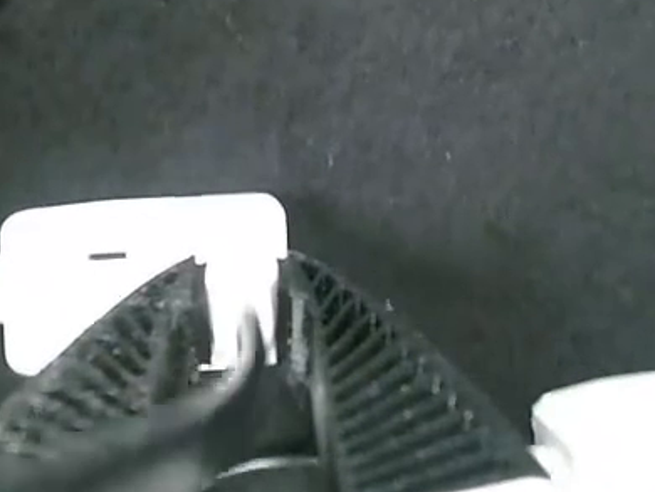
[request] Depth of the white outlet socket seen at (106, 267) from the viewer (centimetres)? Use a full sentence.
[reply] From the lens, the white outlet socket seen at (106, 267) is about 13.5 centimeters away.
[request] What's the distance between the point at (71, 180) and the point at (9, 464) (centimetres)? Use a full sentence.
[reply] distance from the point at (71, 180) to the point at (9, 464) is roughly 7.3 centimeters
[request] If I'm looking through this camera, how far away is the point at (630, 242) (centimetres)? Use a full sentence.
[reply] The estimated depth of the point at (630, 242) from the camera is 15.5 centimeters.
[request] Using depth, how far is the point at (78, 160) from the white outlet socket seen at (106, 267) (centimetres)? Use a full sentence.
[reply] Measured in 3D, the distance from the point at (78, 160) to the white outlet socket seen at (106, 267) is 2.6 centimeters.
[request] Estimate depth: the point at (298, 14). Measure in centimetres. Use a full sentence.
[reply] From the look of it, the point at (298, 14) is 14.8 centimeters from the camera.
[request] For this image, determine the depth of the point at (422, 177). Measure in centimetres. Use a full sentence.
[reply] The point at (422, 177) has a depth from the camera of 15.1 centimeters.
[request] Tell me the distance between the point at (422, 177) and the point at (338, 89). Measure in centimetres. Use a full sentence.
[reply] The point at (422, 177) and the point at (338, 89) are 2.4 centimeters apart.
